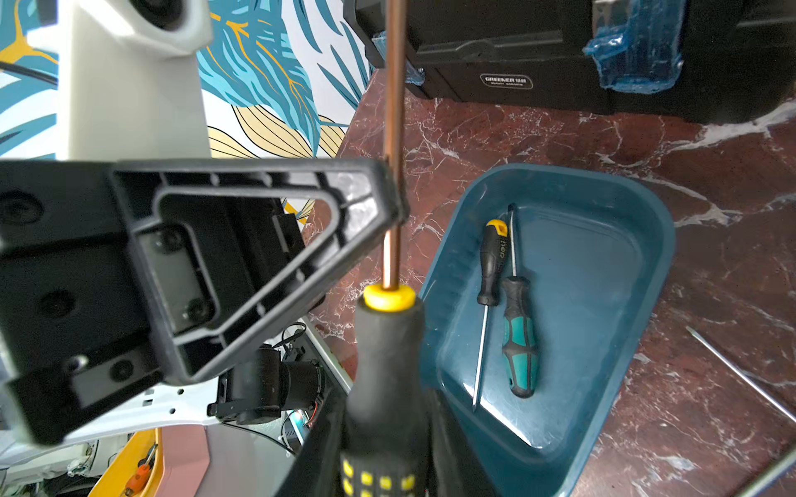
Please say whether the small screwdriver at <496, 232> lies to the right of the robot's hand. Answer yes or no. yes
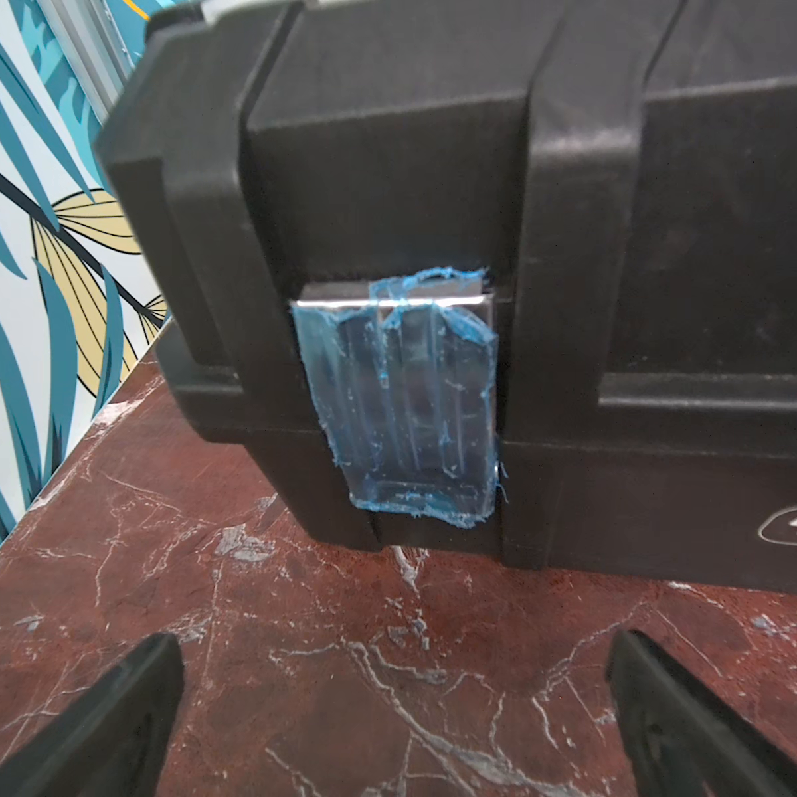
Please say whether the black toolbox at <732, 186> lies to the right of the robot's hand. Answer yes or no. yes
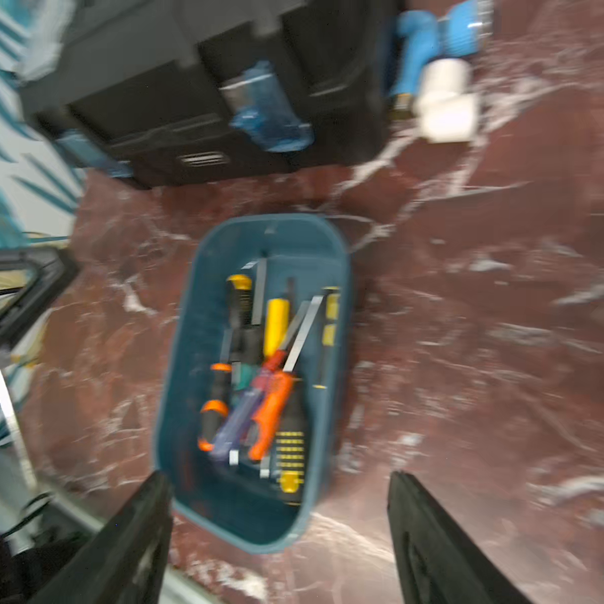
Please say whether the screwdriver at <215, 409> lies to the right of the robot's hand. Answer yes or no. no
